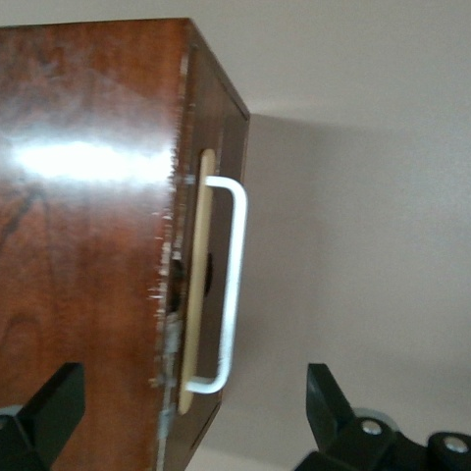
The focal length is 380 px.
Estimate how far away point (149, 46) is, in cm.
23.8
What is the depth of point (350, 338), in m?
0.412
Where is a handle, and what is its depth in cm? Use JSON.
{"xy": [199, 385], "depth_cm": 28.1}
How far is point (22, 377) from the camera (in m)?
0.271
